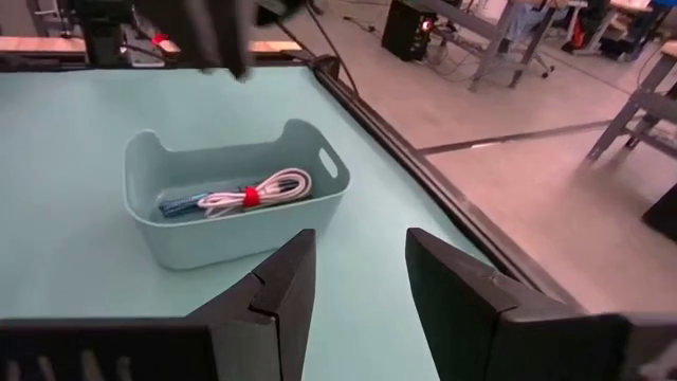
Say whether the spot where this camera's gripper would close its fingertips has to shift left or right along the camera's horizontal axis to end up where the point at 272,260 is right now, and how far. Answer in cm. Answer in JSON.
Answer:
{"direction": "left", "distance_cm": 2.5}

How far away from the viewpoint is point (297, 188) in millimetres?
382

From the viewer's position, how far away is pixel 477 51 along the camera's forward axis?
297.6 cm

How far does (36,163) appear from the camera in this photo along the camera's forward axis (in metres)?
0.367

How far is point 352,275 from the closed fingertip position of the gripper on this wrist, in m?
0.235

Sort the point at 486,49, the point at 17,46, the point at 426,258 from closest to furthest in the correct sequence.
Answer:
the point at 426,258, the point at 17,46, the point at 486,49

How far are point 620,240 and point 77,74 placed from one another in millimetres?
2315

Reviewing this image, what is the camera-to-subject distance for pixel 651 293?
153.2cm

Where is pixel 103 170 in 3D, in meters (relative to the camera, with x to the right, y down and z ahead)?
(-0.259, -0.017, 0.377)

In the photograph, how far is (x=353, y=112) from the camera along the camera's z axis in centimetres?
57.3

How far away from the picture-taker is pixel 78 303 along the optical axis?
26.8cm

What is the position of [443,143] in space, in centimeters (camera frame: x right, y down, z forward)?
(68.8, -27.4, 219.8)

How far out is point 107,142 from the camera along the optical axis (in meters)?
0.414

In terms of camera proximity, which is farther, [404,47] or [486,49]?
[404,47]

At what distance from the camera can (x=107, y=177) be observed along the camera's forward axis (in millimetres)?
372

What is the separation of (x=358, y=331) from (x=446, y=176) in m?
1.758

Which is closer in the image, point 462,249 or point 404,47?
point 462,249

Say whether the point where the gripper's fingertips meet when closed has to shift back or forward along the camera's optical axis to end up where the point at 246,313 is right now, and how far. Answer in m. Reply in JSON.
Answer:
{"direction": "back", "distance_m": 0.051}

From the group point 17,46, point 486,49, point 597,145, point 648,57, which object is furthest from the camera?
point 648,57

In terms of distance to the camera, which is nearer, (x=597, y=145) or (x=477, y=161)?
(x=477, y=161)

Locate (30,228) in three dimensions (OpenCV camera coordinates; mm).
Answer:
(-280, 38, 309)

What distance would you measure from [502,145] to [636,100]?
0.910 m

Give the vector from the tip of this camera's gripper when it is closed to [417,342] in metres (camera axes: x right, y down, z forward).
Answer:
(0.059, 0.116, 0.185)

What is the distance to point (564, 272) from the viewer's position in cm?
153.5

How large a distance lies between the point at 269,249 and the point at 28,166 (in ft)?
0.918

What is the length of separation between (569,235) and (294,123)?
1851 mm

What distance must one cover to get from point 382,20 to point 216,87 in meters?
4.051
